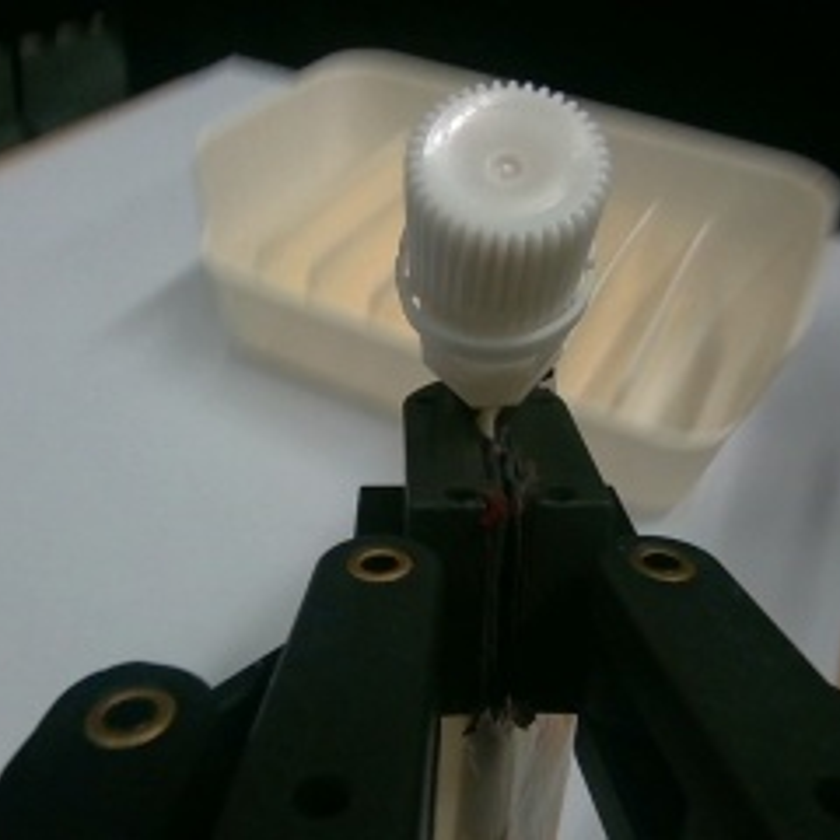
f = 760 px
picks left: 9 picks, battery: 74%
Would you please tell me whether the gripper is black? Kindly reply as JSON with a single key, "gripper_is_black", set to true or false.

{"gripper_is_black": true}

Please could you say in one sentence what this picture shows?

The picture shows a black gripper holding a white ridged plastic cap in front of a cream-coloured tray on a white surface.

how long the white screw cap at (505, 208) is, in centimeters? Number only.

3.9

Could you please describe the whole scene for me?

A black robotic gripper holds a small white plastic piece with a ridged, rounded top. Behind it, a cream-coloured tray with a ridged base rests on a white surface. The background beyond the surface is very dark.

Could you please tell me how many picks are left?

There are 9 picks left.

